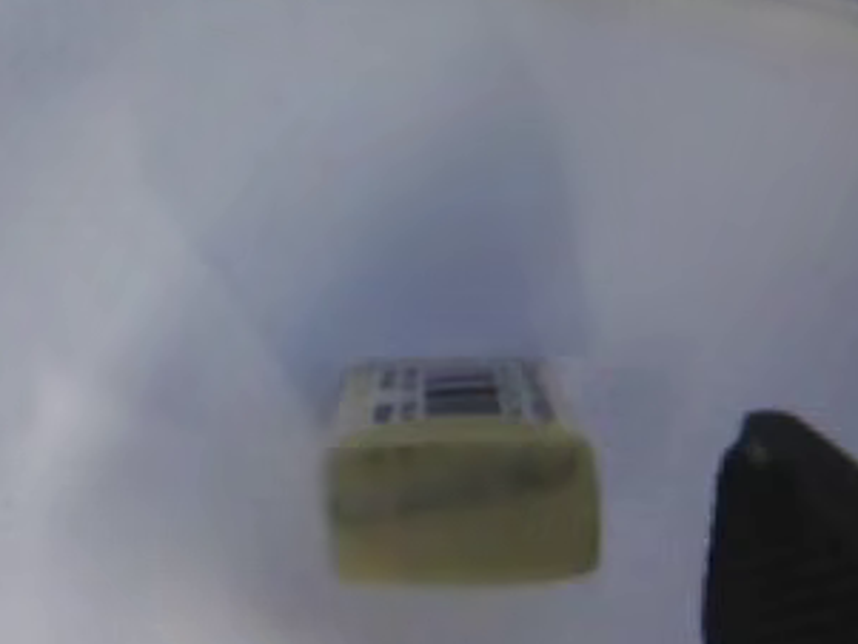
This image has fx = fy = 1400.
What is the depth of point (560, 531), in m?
0.114
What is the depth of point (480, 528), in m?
0.114
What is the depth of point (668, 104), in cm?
14.3
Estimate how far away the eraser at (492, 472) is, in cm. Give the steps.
Real size ≈ 2.2 cm
Edge pixels: (323, 477), (596, 470)
Apparent size = sqrt((596 - 323)^2 + (477 - 470)^2) = 273 px
Distance = focal length * real size / apparent size = 1400 * 2.2 / 273 = 11.3 cm
